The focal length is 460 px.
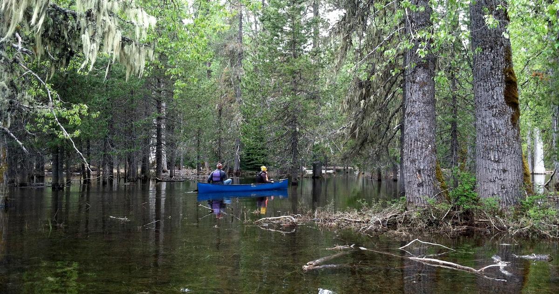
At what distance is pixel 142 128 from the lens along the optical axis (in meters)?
30.4

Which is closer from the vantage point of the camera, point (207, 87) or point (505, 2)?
point (505, 2)

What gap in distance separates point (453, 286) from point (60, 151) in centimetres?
2255

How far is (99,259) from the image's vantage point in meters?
7.30

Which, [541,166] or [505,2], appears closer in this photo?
[505,2]

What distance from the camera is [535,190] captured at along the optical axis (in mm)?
10961

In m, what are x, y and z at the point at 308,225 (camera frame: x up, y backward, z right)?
(-1.96, -11.45, 0.72)

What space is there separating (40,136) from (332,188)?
630 inches

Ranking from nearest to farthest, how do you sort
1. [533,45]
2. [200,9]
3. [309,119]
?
[200,9], [533,45], [309,119]

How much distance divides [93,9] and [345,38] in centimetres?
672

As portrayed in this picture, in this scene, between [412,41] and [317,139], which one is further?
[317,139]

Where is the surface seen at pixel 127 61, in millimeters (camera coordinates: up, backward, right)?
(1842, -9828, -3268)

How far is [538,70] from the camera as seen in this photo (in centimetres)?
1753

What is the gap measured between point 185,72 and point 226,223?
18.2m

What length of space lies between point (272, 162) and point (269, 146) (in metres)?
2.89

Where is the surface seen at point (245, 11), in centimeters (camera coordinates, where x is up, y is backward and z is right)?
(1007, -3394, -255)

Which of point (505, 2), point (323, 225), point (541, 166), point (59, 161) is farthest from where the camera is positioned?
point (541, 166)

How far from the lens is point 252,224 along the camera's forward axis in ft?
37.8

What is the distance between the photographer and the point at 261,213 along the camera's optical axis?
1409cm

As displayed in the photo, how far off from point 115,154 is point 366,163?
16.0 m

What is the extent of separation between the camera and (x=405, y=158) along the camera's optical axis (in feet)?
35.1

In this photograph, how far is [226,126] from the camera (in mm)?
35156

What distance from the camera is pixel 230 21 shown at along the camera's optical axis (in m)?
34.9
